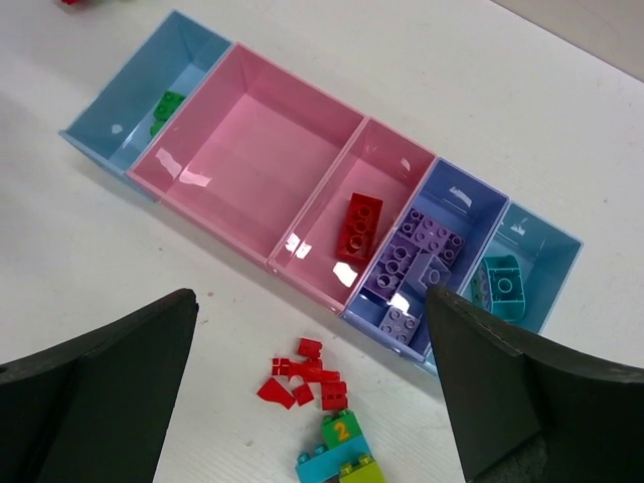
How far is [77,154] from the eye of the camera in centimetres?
42.4

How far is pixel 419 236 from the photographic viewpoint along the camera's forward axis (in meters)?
0.391

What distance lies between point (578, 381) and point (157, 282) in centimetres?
39.2

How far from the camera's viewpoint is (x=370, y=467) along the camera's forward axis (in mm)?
301

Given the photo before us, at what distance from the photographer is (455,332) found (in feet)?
0.380

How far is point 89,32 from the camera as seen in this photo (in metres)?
0.460

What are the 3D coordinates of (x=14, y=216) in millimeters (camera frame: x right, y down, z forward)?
(-319, -28, 405)

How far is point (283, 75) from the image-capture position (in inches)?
15.10

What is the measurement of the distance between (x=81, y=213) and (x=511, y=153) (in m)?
0.470

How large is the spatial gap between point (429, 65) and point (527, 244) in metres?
0.237

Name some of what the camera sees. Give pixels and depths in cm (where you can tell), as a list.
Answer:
- purple-blue tray purple bricks (418, 262): 37.6 cm
- teal brick (500, 287): 37.2 cm
- green brick (166, 109)
- red brick (359, 226): 39.8 cm

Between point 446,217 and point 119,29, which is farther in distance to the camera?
point 119,29

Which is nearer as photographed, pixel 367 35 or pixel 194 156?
pixel 194 156

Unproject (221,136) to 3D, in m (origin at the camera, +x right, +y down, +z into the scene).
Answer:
(-0.111, -0.118, 0.432)

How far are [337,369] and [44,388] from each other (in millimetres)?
332

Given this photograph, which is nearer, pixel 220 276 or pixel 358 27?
pixel 220 276

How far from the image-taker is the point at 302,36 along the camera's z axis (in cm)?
47.1

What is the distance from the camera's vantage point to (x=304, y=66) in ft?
1.513
